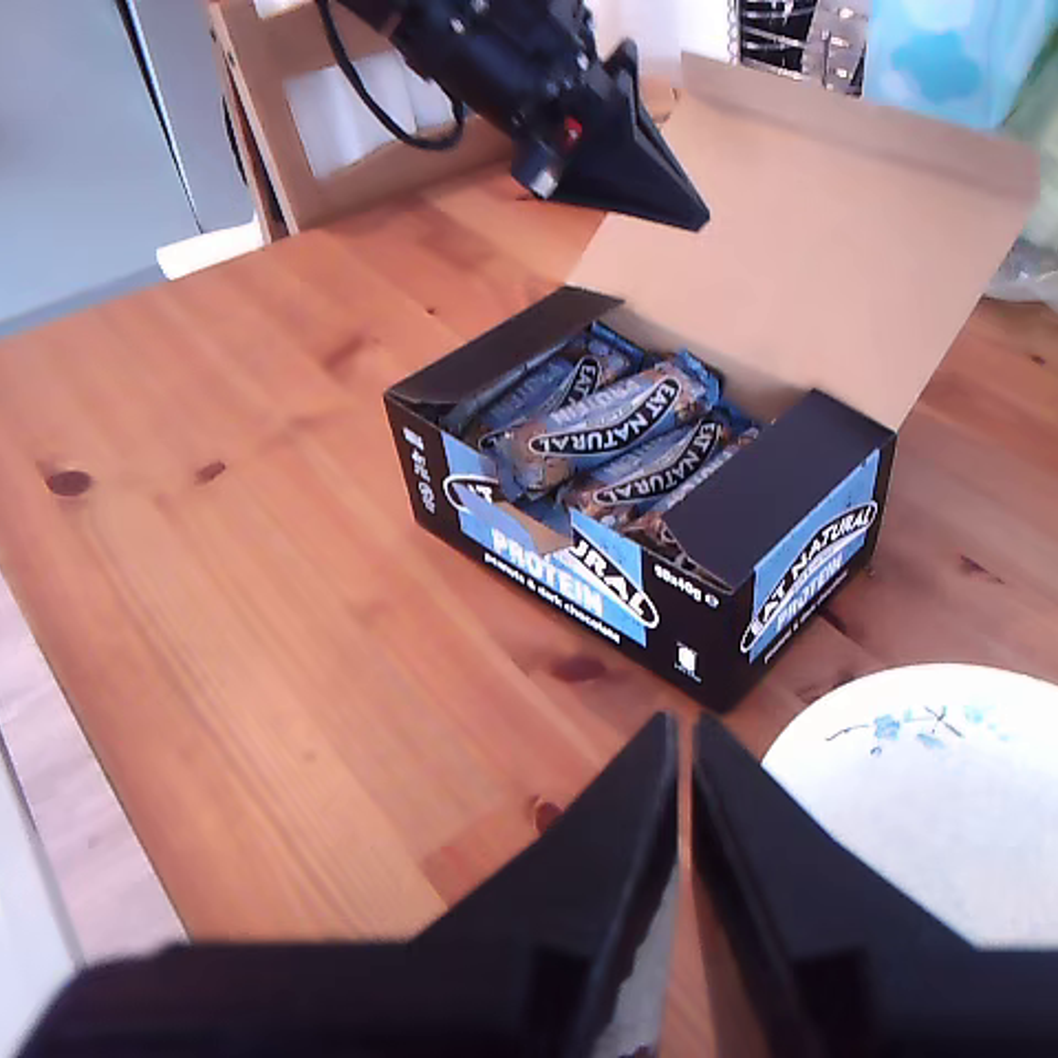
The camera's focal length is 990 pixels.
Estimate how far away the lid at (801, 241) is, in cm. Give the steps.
Actual span ≈ 15.3 cm
Edges: (741, 360), (871, 105)
Span in the image = √((871 − 741)² + (360 − 105)²) = 286 px
Depth = focal length × actual span / span in the image = 990 × 15.3 / 286 = 53.0 cm
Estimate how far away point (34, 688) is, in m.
1.476
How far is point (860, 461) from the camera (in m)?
0.481
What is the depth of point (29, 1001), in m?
0.390
